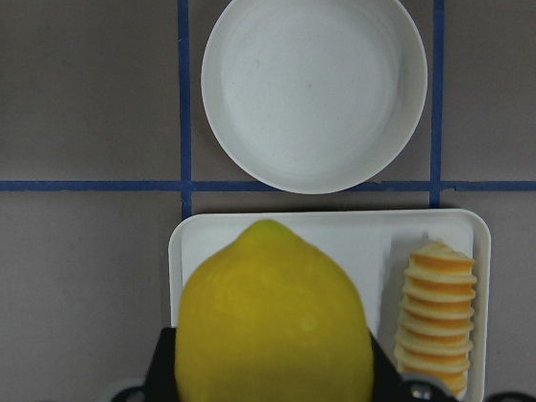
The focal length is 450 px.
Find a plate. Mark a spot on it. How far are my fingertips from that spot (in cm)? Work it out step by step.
Where the fingertips would meet: pixel (263, 350), depth ≈ 16.0 cm
Plate: pixel (315, 68), depth ≈ 40.6 cm
Forward = object depth − fingertip depth = 40.6 − 16.0 = 24.6 cm
Right of the fingertips ≈ 6.6 cm
Down from the fingertips ≈ -16.8 cm
Straight-line distance = √(forward² + right² + down²) = √(24.6² + 6.6² + (-16.8)²) = 30.5 cm
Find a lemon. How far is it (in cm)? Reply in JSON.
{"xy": [274, 342], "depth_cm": 11.4}
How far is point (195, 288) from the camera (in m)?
0.133
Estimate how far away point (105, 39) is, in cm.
40.5
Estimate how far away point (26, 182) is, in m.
0.420
